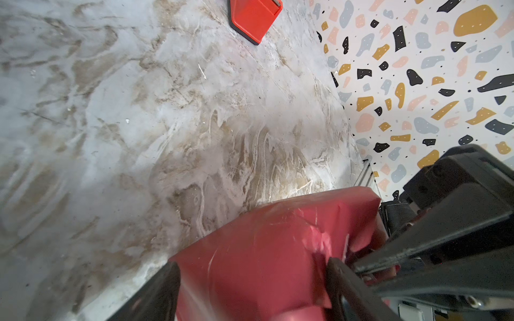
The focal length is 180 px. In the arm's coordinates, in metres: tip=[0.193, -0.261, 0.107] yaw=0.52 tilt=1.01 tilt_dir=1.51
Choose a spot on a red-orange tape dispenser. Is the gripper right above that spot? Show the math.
Red-orange tape dispenser: pixel (254, 19)
Where the gripper would land: (251, 273)
Error right in the image ≈ 0.059 m
Error up in the image ≈ 0.306 m
Image right, in the arm's axes = (cos(yaw), sin(yaw)) = (cos(0.52), sin(0.52)) = (0.868, 0.497)
Image up, in the arm's axes = (-sin(yaw), cos(yaw)) = (-0.497, 0.868)
Move = error right × image right + error up × image up = 0.059 × (0.868, 0.497) + 0.306 × (-0.497, 0.868) = (-0.101, 0.295) m
New position = tip + move = (0.193, -0.261) + (-0.101, 0.295) = (0.092, 0.034) m
Distance to move = √((-0.101)² + 0.295²) = 0.312 m
Lined up (within 0.02 m)? 0.312 ≥ 0.02, so no
